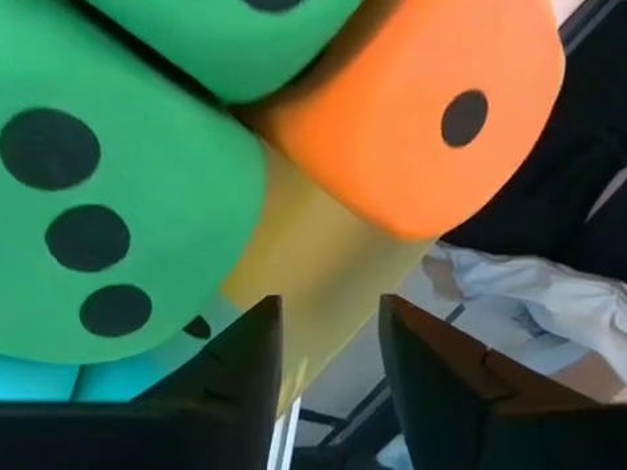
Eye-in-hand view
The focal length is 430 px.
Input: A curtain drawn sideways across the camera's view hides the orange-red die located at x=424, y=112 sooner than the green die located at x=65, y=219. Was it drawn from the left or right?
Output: Right
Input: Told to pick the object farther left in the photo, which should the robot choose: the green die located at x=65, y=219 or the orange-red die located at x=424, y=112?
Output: The green die
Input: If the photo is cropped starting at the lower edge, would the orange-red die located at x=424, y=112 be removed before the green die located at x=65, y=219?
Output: No
